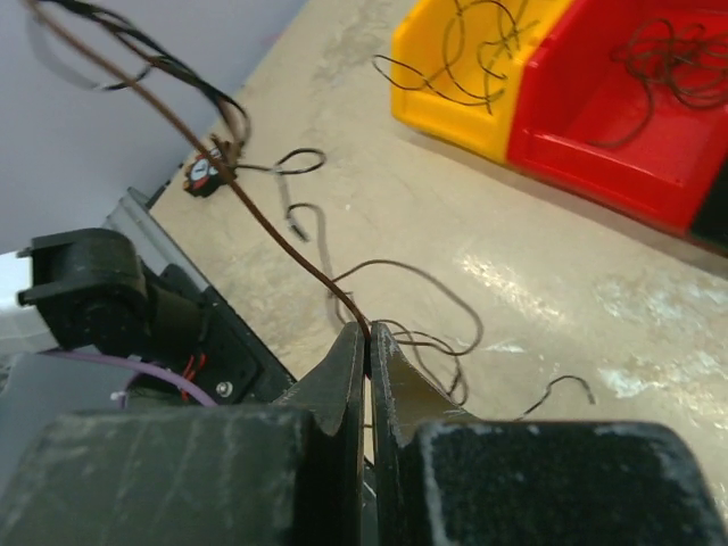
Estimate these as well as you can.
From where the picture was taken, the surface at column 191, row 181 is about 52.2 cm away.
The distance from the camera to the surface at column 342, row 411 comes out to 7.6 cm.
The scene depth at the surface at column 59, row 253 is 32.7 cm.
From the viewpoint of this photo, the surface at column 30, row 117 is 50.3 cm away.
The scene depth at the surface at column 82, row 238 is 33.6 cm.
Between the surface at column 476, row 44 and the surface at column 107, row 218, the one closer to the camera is the surface at column 476, row 44.
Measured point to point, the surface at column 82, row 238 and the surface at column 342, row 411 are 34.2 cm apart.
